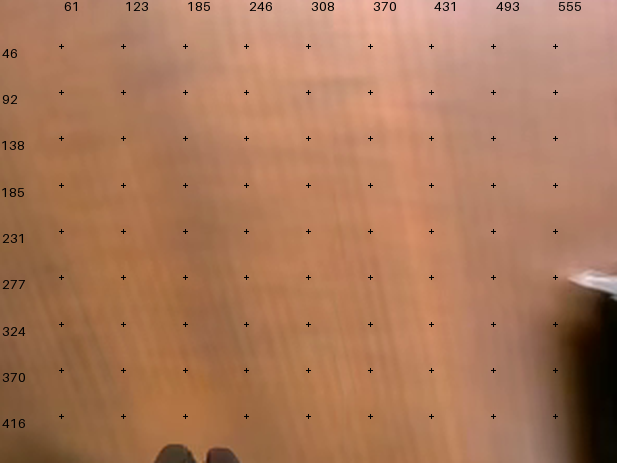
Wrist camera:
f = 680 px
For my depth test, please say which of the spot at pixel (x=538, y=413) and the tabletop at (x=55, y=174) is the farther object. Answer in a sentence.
The spot at pixel (x=538, y=413) is farther.
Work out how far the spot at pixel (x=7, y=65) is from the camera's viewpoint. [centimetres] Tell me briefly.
Roughly 10.9 cm from the viewpoint.
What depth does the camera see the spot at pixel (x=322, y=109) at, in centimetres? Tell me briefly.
Depth: 13.0 cm.
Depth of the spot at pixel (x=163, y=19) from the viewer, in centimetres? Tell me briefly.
Looks like 11.7 cm.
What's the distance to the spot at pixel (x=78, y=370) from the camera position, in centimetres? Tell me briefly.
Estimated at 12.5 cm.
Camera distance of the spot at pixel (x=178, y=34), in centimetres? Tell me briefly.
Maybe 11.8 cm.
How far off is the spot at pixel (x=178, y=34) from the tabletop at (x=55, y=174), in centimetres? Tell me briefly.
Best guess: 3.3 cm.
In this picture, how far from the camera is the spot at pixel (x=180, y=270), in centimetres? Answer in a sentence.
It's roughly 12.8 cm from the lens.
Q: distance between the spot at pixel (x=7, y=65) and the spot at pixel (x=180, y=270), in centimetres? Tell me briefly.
~4.8 cm
